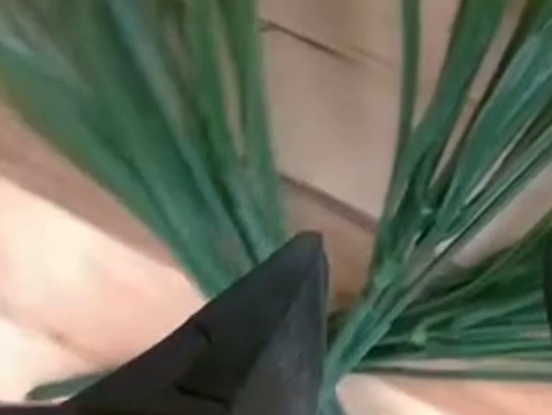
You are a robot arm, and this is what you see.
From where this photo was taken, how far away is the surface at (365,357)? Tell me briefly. About 6.6 inches.
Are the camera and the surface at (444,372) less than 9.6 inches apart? Yes.
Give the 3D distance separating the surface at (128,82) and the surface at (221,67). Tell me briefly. About 0.7 inches.
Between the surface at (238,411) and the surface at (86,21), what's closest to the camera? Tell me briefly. The surface at (238,411).
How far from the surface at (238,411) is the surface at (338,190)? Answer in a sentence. That's roughly 3.6 inches.
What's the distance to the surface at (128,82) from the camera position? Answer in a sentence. It's 5.4 inches away.
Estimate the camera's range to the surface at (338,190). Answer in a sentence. That's 6.0 inches.
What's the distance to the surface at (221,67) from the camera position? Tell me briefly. 5.6 inches from the camera.
